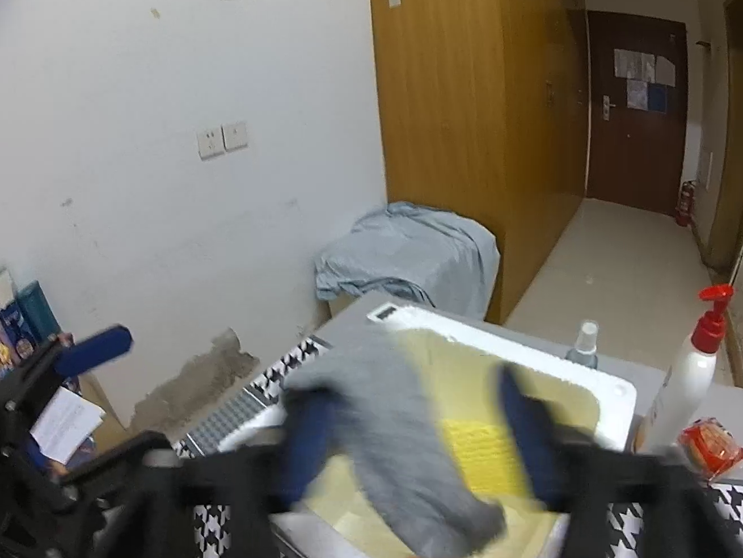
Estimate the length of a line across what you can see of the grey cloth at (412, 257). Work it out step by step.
Real size ≈ 68.2 cm
Opposite edges: (328, 246), (497, 268)
Apparent size = √((497 − 328)² + (268 − 246)²) = 170 px
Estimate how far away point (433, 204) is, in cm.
150.9
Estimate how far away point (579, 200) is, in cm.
311.0
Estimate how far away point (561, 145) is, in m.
2.036
